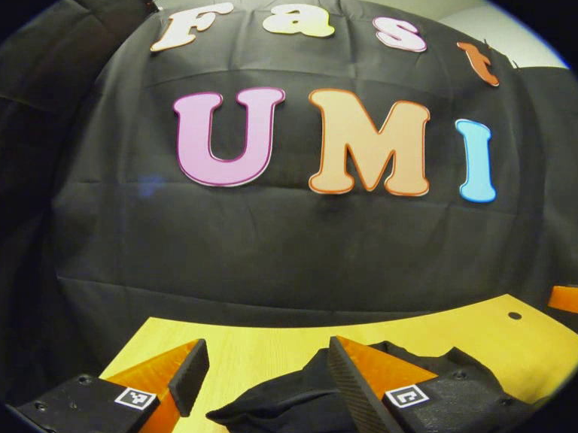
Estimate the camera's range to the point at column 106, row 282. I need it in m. 0.529 meters
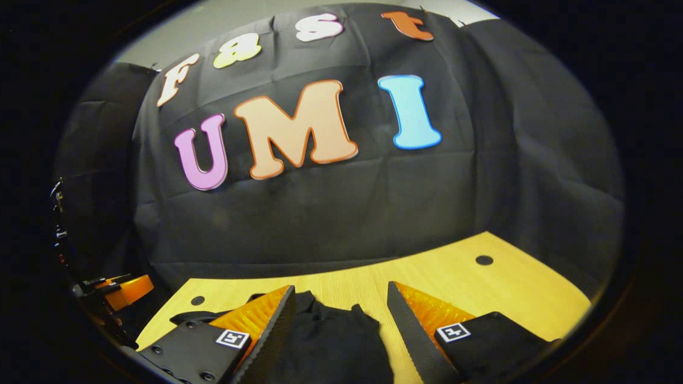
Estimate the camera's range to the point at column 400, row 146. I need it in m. 0.601 meters
